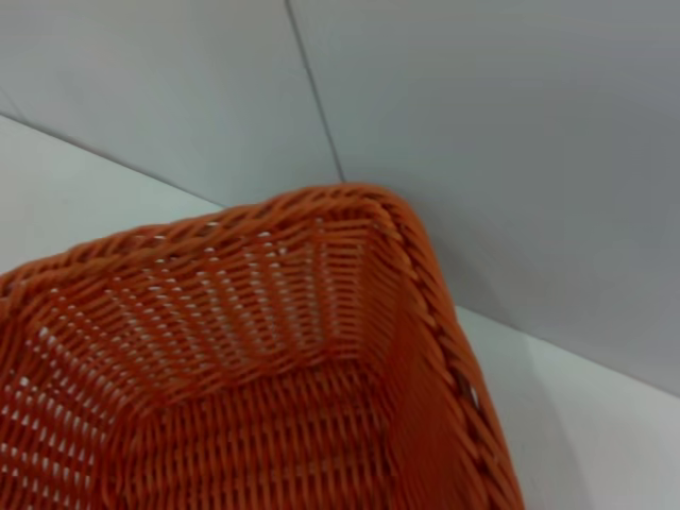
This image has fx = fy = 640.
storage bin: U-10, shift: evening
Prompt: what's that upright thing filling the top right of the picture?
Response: a plain pale grey wall or panel

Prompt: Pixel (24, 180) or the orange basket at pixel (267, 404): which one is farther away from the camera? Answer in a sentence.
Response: Given pixel (24, 180) and the orange basket at pixel (267, 404), the farther one from the lens is pixel (24, 180).

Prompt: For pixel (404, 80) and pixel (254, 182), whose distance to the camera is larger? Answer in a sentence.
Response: Seen from the camera, of pixel (404, 80) and pixel (254, 182) the further one is pixel (254, 182).

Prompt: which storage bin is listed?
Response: the storage bin listed is U-10.

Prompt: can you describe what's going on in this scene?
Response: an orange woven basket sits on a white surface, and the part of its inside that's in view looks empty. behind it is a pale, plain upright wall with a thin dark line running down it. the picture is a bit blurry and the basket is cut off at the edges.

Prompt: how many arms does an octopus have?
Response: an octopus has eight arms.

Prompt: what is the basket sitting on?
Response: a flat white surface

